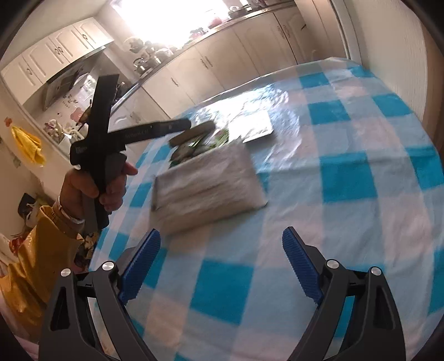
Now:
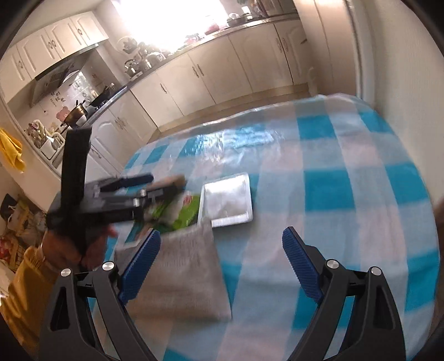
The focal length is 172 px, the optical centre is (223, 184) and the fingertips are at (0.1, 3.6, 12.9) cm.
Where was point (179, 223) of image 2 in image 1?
[214, 146]
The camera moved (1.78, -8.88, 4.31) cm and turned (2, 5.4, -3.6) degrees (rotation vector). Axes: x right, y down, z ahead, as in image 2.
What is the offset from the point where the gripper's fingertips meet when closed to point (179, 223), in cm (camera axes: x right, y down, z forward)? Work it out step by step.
In image 1: (214, 146)
Lens distortion: small
Corrected for the turn = (214, 146) rotated by (-2, -5.4, 3.6) degrees = (200, 151)
Parallax in y = 151 − 223 = -72 px
Pixels from centre = 151 − 184 = -33 px
Depth = (focal length × move down − pixels from centre × move ahead) ÷ parallax = (172 × (-8.88) − (-33) × 4.31) ÷ (-72) = (-1527.36 − (-142.23)) ÷ (-72) = -1385.13 ÷ (-72) = 19.2 cm
Right of the camera ≈ -5.2 cm
Down from the camera ≈ 4.6 cm
From the fingertips = (right, down, depth) − fingertips = (-5.2, 4.6, 19.2) − (0.1, 3.6, 12.9) = (-5.3, 1.0, 6.3) cm
Is that point where the fingertips would close? no
